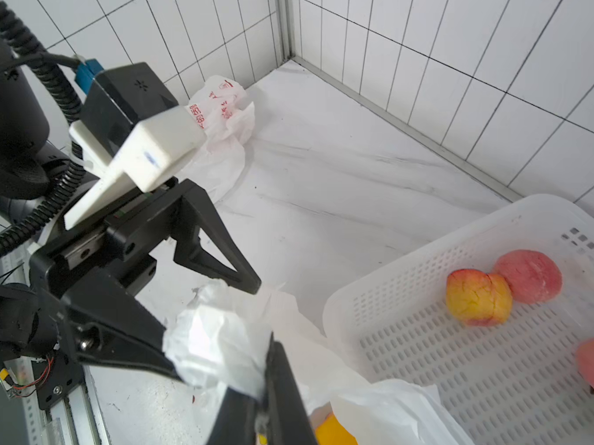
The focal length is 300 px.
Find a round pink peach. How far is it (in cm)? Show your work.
Location: (531, 272)
Edges: (511, 289), (550, 259)
Size in pixels = √((550 - 511)² + (289 - 259)²) = 49 px
Real size ≈ 6.1 cm
Depth = focal length × real size / size in pixels = 300 × 6.1 / 49 = 37.3 cm
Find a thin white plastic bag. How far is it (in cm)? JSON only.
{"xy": [219, 111], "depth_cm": 59.3}
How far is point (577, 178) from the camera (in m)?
0.417
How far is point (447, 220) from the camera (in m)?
0.492
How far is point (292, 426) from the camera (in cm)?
6.3
